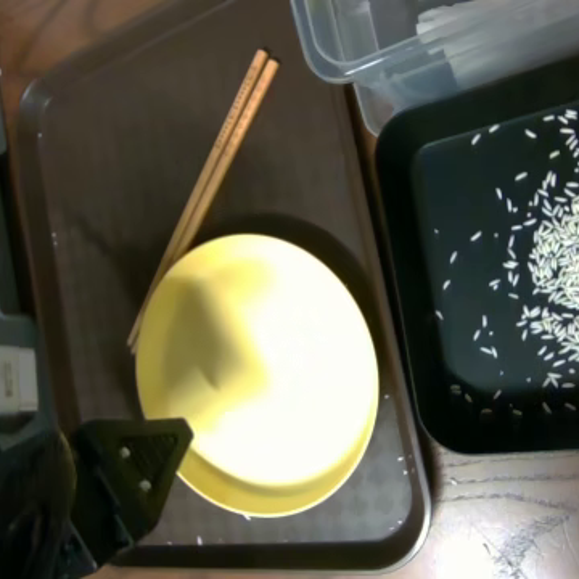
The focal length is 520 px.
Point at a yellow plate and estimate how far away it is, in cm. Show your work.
Position in the image: (254, 359)
Opposite edges: (190, 253), (327, 495)
Size in the image = √((327 - 190)² + (495 - 253)²) = 278 px
Physical size ≈ 19.0 cm
Distance from the camera = focal length · physical size / size in the image = 520 · 19.0 / 278 = 35.5 cm
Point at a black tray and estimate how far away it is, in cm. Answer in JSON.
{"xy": [436, 182], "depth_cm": 31.6}
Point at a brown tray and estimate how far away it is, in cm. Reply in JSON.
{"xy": [123, 113], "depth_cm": 41.6}
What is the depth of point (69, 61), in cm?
42.8
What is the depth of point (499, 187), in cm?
30.1
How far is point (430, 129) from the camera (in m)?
0.307
